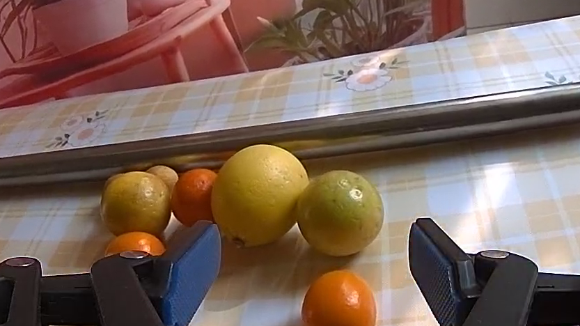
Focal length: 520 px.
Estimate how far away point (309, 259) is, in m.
0.290
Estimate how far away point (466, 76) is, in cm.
41.3
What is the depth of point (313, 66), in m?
0.488
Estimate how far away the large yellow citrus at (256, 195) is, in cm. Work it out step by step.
Physical span ≈ 5.9 cm
Edges: (241, 243), (273, 145)
Span in the image = √((273 − 241)² + (243 − 145)²) = 103 px
Distance = focal length × physical span ÷ span in the image = 520 × 5.9 ÷ 103 = 29.8 cm
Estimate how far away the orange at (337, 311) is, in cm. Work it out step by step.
Physical span ≈ 3.5 cm
Edges: (301, 311), (376, 311)
Span in the image = 376 − 301 = 75 px
Distance = focal length × physical span ÷ span in the image = 520 × 3.5 ÷ 75 = 24.3 cm
